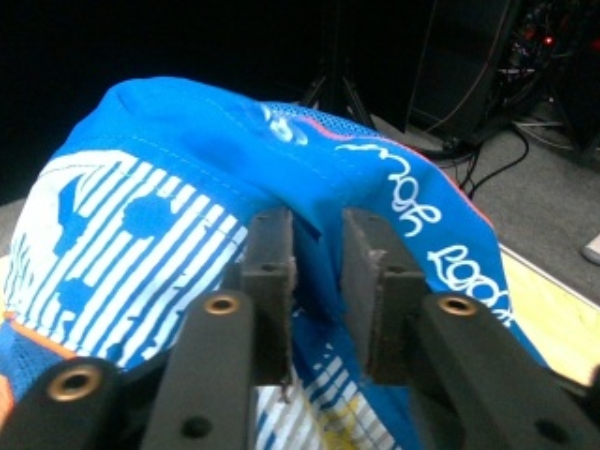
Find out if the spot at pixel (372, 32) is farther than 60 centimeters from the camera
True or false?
True.
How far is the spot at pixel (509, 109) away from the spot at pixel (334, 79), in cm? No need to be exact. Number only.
77
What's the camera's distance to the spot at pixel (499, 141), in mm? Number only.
1729
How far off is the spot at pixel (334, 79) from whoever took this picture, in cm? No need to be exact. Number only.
146
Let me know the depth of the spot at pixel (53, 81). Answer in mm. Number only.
1005
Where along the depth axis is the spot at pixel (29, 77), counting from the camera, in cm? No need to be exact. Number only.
97
